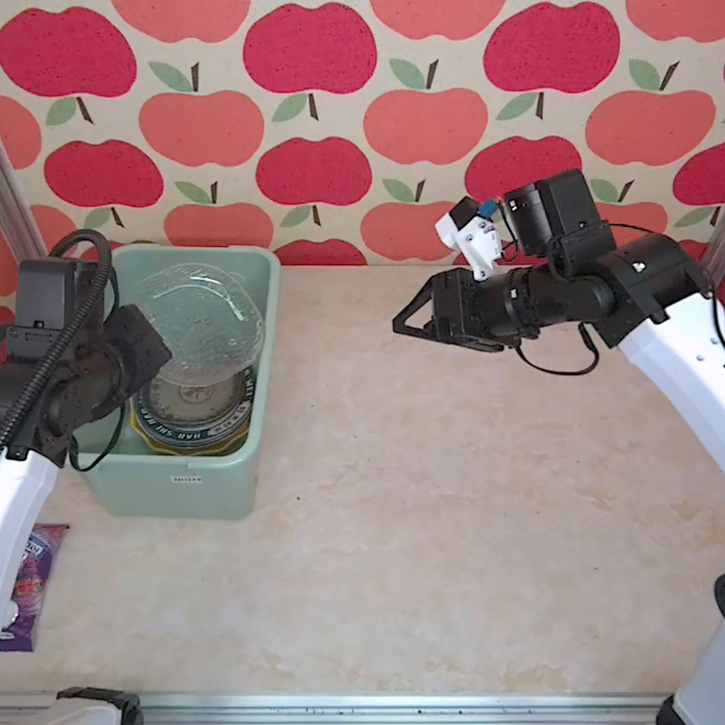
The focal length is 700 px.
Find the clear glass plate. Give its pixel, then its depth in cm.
(331, 377), 109.5 cm
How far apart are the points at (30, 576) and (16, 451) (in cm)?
51.6
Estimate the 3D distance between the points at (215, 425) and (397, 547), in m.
0.303
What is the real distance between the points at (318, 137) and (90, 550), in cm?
67.7
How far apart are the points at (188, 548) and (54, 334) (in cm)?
49.8
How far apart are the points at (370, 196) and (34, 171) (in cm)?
53.9
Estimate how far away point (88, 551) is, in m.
0.915
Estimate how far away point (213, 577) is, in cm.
89.5
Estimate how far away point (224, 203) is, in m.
1.167
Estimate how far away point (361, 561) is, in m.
0.906
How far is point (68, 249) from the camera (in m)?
0.596
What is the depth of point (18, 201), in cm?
114.0
